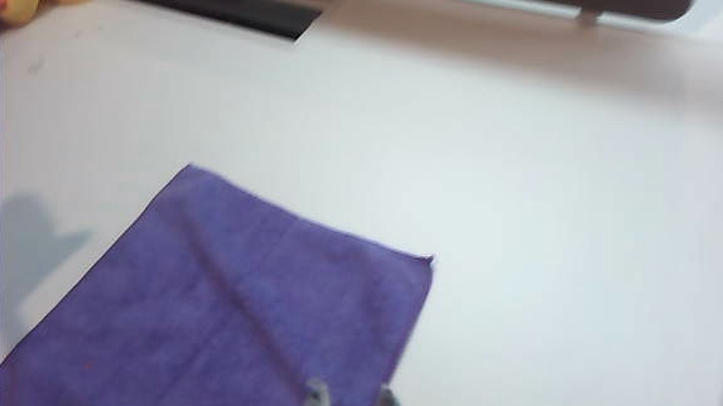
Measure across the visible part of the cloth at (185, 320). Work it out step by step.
Real size ~ 31.9 cm
Opposite edges: (42, 320), (417, 320)
Size in the image = 417 - 42 = 375 px
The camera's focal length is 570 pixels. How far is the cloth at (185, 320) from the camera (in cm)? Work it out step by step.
Depth = focal length * real size / size in the image = 570 * 31.9 / 375 = 48.5 cm
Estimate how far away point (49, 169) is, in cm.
62.2
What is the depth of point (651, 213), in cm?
48.1
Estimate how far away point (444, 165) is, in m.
0.547
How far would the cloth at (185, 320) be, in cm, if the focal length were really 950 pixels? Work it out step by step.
Depth = focal length * real size / size in the image = 950 * 31.9 / 375 = 80.8 cm
